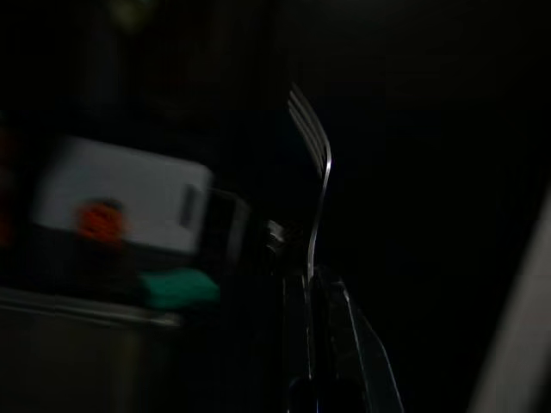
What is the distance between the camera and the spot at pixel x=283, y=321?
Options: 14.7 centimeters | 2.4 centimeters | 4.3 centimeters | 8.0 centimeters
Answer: 8.0 centimeters
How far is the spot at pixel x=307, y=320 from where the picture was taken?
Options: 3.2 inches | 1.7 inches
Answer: 3.2 inches
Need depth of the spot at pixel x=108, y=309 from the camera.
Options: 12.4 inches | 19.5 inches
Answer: 19.5 inches
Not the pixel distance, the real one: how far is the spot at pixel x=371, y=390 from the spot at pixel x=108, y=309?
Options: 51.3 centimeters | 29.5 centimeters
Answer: 51.3 centimeters
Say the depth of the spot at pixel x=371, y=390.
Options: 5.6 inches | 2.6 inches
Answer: 2.6 inches
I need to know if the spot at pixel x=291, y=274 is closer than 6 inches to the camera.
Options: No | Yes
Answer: Yes
